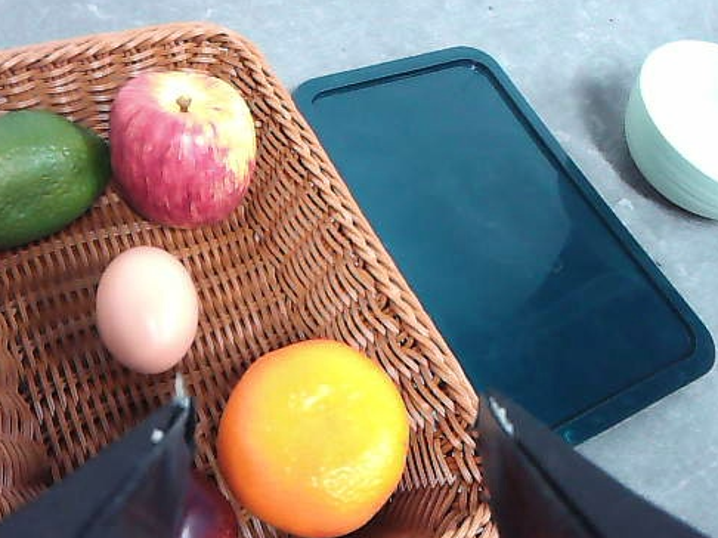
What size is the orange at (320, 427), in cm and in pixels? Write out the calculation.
Physical span ~ 7.3 cm
Opposite edges: (262, 517), (367, 358)
Apparent span = sqrt((367 - 262)**2 + (517 - 358)**2) = 191 px
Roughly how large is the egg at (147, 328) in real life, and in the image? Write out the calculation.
Physical span ~ 5.6 cm
Opposite edges: (147, 247), (147, 373)
Apparent span = 373 - 247 = 126 px
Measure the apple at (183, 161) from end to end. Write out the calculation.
Physical span ~ 7.6 cm
Opposite edges: (183, 71), (183, 226)
Apparent span = 226 - 71 = 155 px
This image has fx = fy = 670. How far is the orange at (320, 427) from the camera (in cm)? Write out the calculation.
Depth = focal length * physical span / apparent span = 670 * 7.3 / 191 = 25.6 cm
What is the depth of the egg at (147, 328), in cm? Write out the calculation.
Depth = focal length * physical span / apparent span = 670 * 5.6 / 126 = 29.8 cm
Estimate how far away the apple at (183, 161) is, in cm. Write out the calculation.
Depth = focal length * physical span / apparent span = 670 * 7.6 / 155 = 32.9 cm
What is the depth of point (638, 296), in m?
0.408
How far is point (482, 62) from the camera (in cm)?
48.6
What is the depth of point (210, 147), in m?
0.308
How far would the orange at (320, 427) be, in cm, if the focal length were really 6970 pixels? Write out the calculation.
Depth = focal length * physical span / apparent span = 6970 * 7.3 / 191 = 266.4 cm
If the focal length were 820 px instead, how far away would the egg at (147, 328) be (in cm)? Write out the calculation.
Depth = focal length * physical span / apparent span = 820 * 5.6 / 126 = 36.4 cm
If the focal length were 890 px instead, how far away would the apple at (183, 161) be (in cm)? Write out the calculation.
Depth = focal length * physical span / apparent span = 890 * 7.6 / 155 = 43.6 cm
